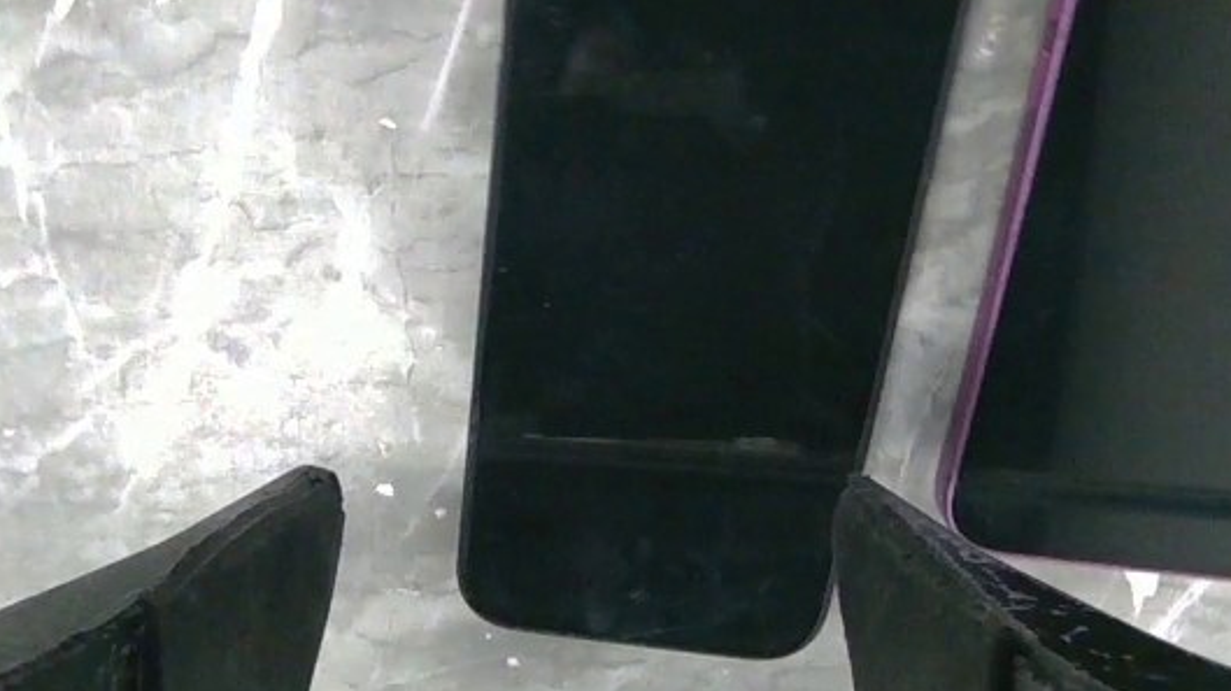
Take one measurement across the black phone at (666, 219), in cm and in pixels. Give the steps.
True size ~ 7.2 cm
Edge pixels: (490, 200), (908, 246)
Apparent size = sqrt((908 - 490)**2 + (246 - 200)**2) = 421 px
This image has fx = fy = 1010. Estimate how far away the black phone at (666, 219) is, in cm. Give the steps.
Depth = focal length * true size / apparent size = 1010 * 7.2 / 421 = 17.3 cm
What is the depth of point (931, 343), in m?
0.18
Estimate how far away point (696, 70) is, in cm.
16.4
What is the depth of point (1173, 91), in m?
0.16
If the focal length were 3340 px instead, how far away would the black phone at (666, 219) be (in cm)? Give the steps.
Depth = focal length * true size / apparent size = 3340 * 7.2 / 421 = 57.1 cm
